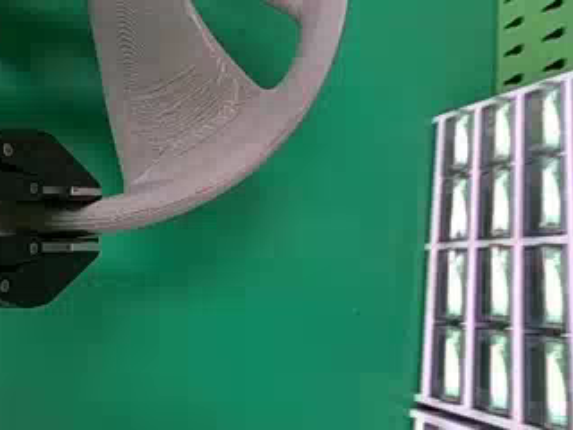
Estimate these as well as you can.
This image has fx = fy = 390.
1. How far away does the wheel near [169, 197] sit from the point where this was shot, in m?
0.147 m
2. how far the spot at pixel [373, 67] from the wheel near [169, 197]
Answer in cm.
36.5 cm
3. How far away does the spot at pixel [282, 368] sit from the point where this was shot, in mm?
318 mm
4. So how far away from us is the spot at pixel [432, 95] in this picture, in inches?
19.7 in
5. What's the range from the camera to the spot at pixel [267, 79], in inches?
13.3 in
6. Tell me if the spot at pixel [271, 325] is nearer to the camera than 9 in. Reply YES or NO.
NO
